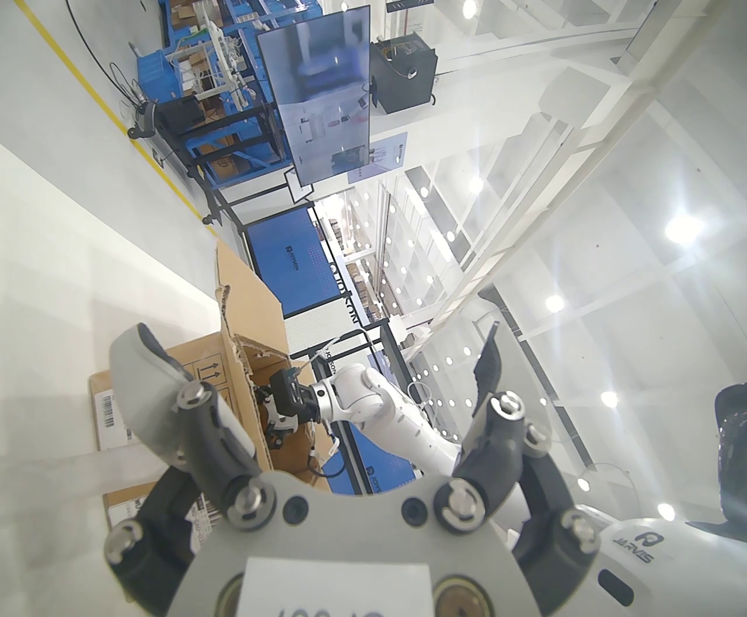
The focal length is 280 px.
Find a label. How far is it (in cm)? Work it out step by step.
Position in the image: (112, 429)
Endpoints: (107, 390), (120, 446)
Size in pixels = sqrt((120 - 107)^2 + (446 - 390)^2) = 57 px
Real size: about 6.1 cm
Distance = focal length * real size / size in pixels = 280 * 6.1 / 57 = 30.0 cm
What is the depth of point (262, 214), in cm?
388.3
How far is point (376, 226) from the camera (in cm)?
578.9
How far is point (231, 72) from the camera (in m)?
2.47
